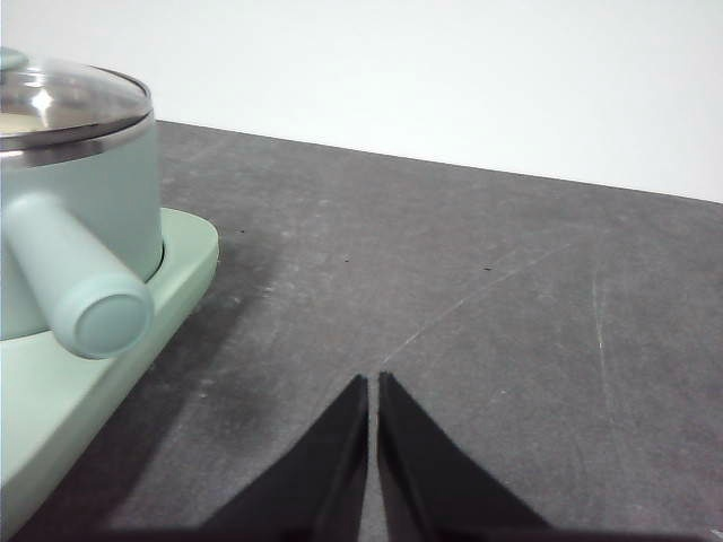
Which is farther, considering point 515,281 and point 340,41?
point 340,41

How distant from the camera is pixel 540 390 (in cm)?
33.1

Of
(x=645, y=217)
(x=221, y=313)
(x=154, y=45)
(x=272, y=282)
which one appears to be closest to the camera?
(x=221, y=313)

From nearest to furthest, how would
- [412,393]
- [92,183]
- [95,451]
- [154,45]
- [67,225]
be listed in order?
[67,225] < [92,183] < [95,451] < [412,393] < [154,45]

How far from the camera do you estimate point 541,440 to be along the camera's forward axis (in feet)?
0.963

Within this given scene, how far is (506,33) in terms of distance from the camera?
63.5 cm

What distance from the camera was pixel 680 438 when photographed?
30.7 cm

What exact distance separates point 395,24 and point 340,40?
74 mm

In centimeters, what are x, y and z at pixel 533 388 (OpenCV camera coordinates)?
(10.6, 7.8, 33.1)

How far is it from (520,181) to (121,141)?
1.826ft

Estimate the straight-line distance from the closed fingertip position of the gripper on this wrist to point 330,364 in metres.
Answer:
0.209

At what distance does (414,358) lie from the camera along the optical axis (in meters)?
0.344

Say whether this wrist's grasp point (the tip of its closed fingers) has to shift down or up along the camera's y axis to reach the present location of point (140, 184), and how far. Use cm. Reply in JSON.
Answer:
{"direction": "up", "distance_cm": 7.3}

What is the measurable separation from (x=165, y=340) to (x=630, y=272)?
1.376ft

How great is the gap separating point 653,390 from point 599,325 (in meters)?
0.072

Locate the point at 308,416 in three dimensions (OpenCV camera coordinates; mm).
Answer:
(-35, 83, 289)

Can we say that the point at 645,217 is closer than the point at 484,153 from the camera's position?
Yes

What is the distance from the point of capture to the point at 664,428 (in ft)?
1.028

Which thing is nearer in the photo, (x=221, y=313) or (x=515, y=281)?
(x=221, y=313)

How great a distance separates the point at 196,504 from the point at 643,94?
0.674 metres

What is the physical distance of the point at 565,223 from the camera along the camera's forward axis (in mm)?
582

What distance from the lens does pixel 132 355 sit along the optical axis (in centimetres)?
24.4

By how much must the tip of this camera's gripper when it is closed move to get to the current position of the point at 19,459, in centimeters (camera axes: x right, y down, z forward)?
(-12.5, 3.8, 5.7)

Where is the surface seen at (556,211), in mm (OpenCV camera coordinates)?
(221, -69, 607)

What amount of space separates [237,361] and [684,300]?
38.8 cm

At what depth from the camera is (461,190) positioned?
0.637 metres

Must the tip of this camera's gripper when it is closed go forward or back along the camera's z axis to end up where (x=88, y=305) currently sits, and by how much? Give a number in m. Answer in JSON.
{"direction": "forward", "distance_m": 0.037}
